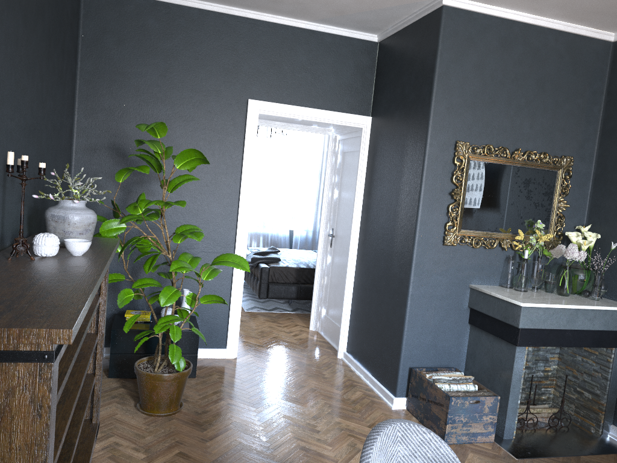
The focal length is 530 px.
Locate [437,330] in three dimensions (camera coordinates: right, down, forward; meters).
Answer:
(0.98, 0.69, 4.06)

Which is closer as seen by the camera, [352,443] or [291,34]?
[352,443]

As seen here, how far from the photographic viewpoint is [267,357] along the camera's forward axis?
4.91 meters

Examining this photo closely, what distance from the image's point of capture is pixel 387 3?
13.1ft

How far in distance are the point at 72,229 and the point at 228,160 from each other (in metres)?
2.14

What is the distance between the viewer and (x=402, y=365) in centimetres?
401

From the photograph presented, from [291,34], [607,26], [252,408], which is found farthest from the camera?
[291,34]

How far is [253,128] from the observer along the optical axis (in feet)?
15.0

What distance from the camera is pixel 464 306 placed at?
4.10 metres

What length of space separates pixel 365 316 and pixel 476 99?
6.60ft

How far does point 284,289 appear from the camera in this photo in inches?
263

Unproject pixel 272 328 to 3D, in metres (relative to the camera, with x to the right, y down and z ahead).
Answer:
(-0.40, 0.98, 5.92)

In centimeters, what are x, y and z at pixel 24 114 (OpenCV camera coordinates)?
(-141, -63, 266)

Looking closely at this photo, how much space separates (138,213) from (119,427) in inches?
52.1

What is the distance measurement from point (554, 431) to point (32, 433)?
365 centimetres

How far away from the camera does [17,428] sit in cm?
137

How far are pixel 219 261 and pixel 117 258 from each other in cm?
146

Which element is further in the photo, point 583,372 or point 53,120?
point 583,372

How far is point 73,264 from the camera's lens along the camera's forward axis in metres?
2.19

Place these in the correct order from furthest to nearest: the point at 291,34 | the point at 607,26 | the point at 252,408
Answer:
the point at 291,34 > the point at 607,26 > the point at 252,408

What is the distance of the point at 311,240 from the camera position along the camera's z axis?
9680 mm

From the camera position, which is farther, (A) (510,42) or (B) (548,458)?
(A) (510,42)

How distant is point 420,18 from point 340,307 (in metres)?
2.75
